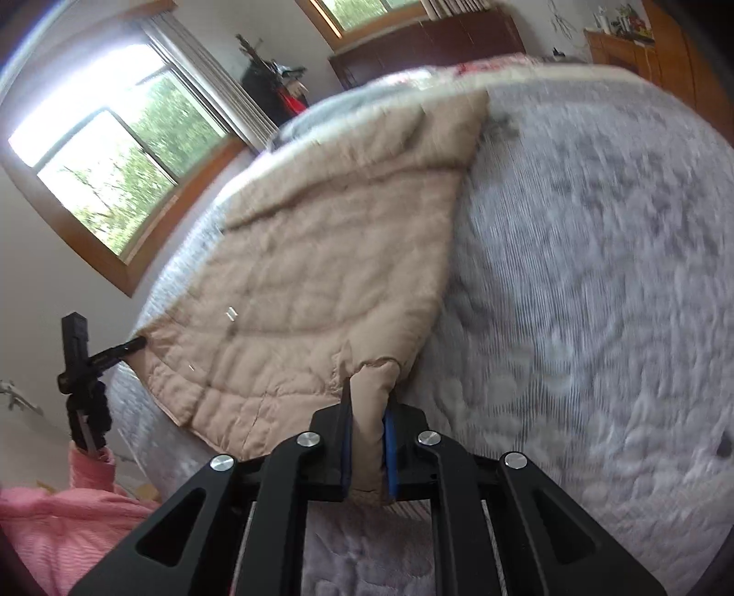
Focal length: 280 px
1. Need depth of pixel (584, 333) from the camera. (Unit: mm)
It's 130 millimetres away.
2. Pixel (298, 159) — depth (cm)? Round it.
44 centimetres or so.
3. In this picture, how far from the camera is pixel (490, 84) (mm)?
It's 387 millimetres away.
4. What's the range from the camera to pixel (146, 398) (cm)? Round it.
37 centimetres.
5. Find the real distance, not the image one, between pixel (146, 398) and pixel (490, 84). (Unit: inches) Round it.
Somewhere around 35 inches.
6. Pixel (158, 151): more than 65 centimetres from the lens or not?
yes
